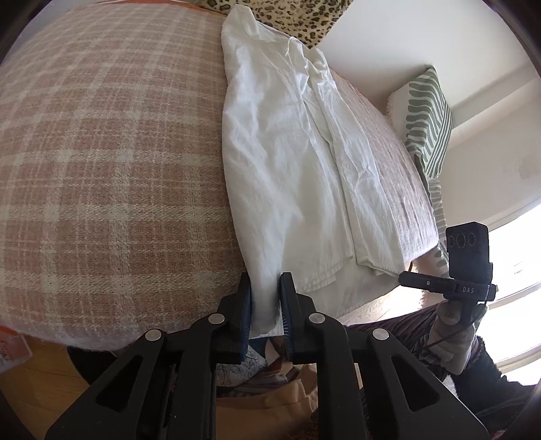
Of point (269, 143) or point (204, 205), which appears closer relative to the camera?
point (204, 205)

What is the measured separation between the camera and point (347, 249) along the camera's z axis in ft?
0.584

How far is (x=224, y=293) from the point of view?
0.116 m

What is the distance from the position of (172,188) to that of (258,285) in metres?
0.077

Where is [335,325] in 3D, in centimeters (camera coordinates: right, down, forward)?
(2.6, 3.8, 6.9)

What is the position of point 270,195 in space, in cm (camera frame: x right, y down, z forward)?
(0.2, -2.0, 13.8)

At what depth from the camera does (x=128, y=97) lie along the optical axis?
0.379 feet

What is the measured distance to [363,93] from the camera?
732 mm

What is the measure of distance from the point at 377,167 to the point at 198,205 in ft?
1.107

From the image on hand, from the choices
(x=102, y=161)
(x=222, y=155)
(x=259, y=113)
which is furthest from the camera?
(x=259, y=113)

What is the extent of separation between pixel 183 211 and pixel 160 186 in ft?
0.072

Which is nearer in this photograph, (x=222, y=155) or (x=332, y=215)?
(x=222, y=155)

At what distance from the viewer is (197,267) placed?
4.40 inches

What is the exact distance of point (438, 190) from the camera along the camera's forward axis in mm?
954

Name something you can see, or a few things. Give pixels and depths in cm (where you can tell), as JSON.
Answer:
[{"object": "leopard-print cushion", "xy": [290, 17]}, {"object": "green striped pillow", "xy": [426, 122], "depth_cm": 64.1}, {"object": "pink plaid blanket", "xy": [101, 162], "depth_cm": 9.4}, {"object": "white shirt", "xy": [290, 162], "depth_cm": 16.9}]

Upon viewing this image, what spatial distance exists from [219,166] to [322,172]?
0.098 metres

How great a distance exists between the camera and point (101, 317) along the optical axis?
72 mm

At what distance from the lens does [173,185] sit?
0.390 ft
